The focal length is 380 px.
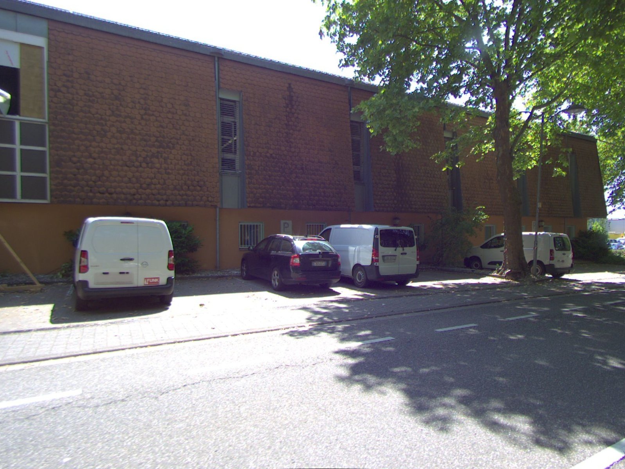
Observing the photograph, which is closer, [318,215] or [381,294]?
[381,294]

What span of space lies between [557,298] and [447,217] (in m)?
8.02

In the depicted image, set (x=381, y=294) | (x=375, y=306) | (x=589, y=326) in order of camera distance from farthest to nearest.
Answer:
(x=381, y=294) > (x=375, y=306) > (x=589, y=326)

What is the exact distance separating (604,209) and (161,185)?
113ft

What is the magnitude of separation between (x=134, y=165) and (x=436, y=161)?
522 inches

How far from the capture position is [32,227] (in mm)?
11510

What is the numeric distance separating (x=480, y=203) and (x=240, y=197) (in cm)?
1277

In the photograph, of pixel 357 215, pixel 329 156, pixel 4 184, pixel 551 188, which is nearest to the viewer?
pixel 4 184

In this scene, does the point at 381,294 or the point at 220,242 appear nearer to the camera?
the point at 381,294

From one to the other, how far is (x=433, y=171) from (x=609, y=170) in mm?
22919

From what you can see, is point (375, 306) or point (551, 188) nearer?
point (375, 306)

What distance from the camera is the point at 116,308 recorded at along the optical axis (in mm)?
7859

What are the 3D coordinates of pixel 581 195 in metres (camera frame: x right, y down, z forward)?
(17.81, -2.46, 24.75)

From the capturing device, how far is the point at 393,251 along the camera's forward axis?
11.2 meters

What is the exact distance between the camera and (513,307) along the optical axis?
8.29 m

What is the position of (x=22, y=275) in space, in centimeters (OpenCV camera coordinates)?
(-824, 113, 1131)

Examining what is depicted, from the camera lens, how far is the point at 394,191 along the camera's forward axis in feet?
55.8

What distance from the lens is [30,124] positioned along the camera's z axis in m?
11.3

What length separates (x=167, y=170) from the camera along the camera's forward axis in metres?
12.5

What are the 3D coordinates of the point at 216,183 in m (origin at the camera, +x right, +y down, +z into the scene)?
(-3.26, -1.65, 13.27)

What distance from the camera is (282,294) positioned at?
9.82 meters

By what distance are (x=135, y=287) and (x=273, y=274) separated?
374 cm

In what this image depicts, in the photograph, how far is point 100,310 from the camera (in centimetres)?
769
